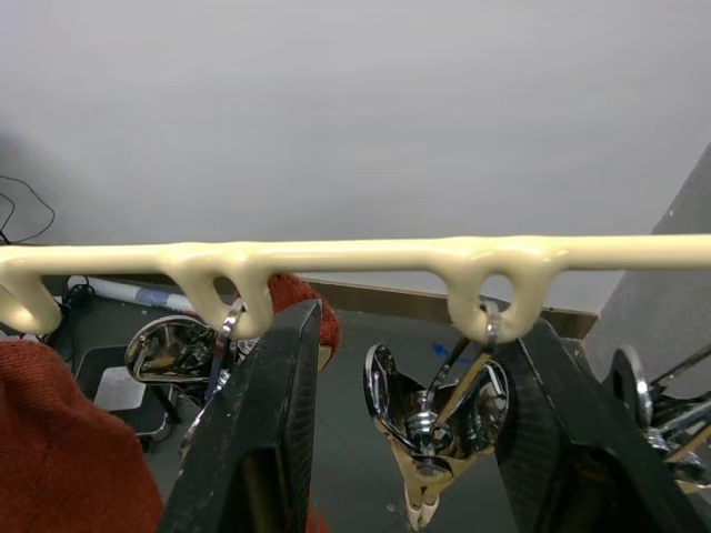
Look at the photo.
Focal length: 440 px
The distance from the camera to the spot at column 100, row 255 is 7.4 centimeters.
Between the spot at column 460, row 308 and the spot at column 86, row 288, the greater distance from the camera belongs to the spot at column 86, row 288.
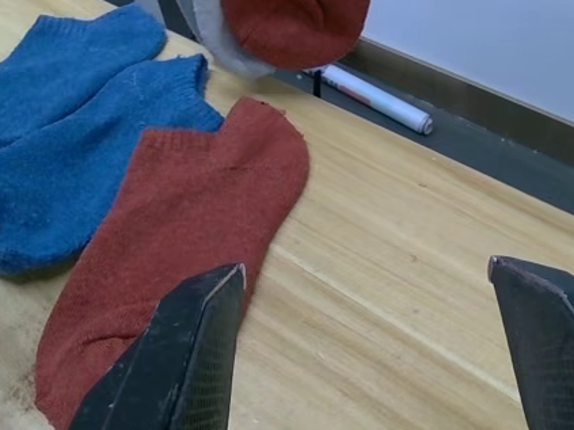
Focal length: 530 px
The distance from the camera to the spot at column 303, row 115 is 32.1 centimeters.
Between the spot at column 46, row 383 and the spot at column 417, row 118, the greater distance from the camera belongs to the spot at column 417, row 118.
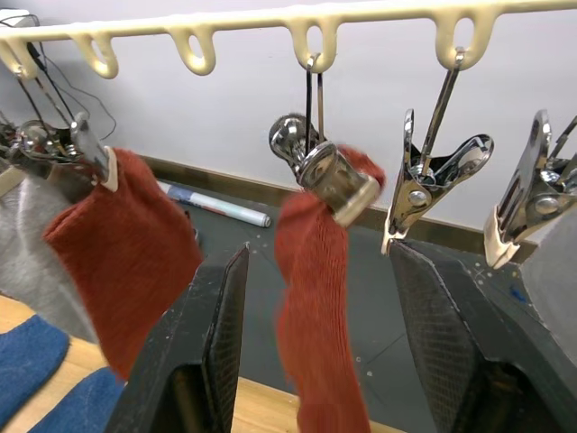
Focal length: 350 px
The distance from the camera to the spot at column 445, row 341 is 7.0 centimeters.
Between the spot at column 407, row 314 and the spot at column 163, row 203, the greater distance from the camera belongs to the spot at column 163, row 203.
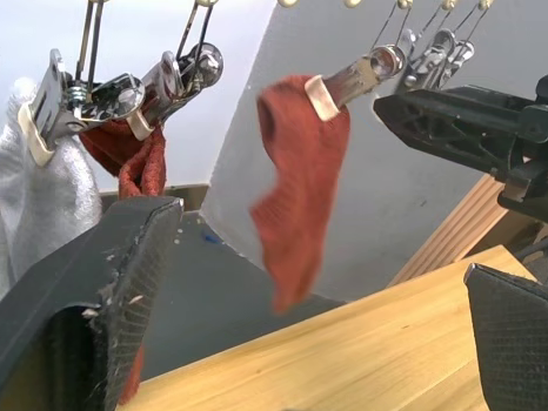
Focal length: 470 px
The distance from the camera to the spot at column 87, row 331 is 6.4 centimeters.
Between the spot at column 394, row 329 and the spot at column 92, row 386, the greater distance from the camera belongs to the spot at column 394, row 329.
